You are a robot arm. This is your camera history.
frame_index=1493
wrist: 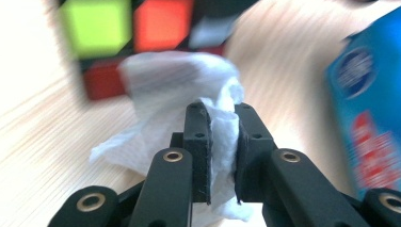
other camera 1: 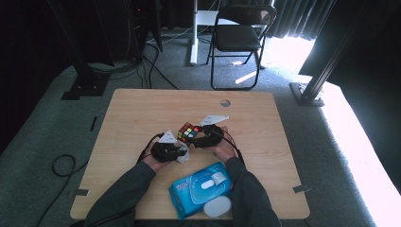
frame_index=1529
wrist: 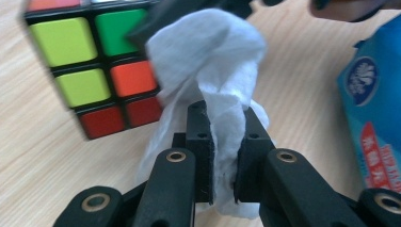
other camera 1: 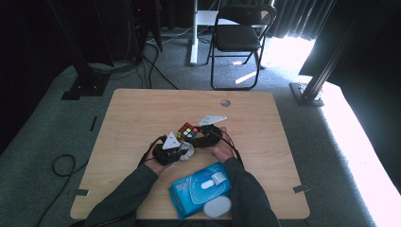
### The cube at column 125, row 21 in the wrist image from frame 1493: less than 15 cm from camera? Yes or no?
yes

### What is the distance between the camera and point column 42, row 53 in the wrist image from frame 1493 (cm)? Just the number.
17.4

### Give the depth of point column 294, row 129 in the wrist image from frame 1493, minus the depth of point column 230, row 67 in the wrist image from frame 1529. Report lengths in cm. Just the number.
8.5

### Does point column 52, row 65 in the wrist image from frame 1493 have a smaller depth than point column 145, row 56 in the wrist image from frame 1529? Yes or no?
no

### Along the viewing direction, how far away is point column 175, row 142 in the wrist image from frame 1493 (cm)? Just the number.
8.6

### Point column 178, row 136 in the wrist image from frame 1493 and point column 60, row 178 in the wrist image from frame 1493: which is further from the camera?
point column 60, row 178 in the wrist image from frame 1493

